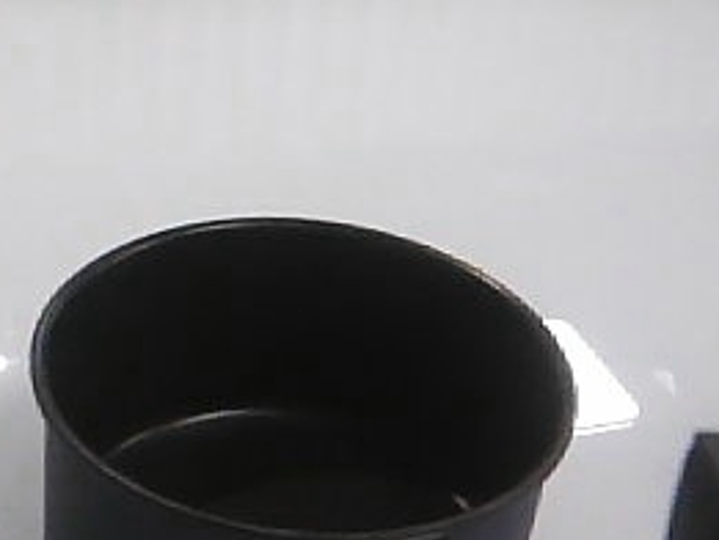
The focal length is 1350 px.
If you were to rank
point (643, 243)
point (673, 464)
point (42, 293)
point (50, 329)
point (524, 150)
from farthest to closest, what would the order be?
1. point (524, 150)
2. point (643, 243)
3. point (42, 293)
4. point (673, 464)
5. point (50, 329)

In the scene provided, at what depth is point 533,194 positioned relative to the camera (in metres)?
0.72

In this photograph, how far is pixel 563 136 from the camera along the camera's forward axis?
31.25 inches

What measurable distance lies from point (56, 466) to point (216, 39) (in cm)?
50.4

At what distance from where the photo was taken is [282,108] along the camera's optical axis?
0.78 metres

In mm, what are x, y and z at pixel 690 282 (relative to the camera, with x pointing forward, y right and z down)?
(664, 161, 6)

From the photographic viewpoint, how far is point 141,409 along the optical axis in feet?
1.66

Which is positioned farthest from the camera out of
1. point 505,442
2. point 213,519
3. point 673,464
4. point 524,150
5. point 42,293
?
point 524,150

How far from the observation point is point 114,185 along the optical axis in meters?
0.68

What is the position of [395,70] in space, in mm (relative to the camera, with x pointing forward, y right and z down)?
(847, 23, -126)

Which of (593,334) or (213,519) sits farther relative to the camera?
(593,334)

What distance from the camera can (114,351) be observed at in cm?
48.1

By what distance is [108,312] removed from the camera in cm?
47.0

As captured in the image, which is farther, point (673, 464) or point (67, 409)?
point (673, 464)

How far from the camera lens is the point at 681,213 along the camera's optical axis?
0.73m

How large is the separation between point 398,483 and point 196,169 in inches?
10.18

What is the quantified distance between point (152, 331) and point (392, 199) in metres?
0.24

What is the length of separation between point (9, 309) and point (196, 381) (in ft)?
0.36

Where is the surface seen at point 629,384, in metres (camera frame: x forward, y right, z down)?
(0.583, 0.115, 0.048)

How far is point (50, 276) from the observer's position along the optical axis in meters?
0.60

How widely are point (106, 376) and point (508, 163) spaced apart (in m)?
0.34

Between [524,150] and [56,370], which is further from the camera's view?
[524,150]

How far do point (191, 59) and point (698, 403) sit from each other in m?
0.40
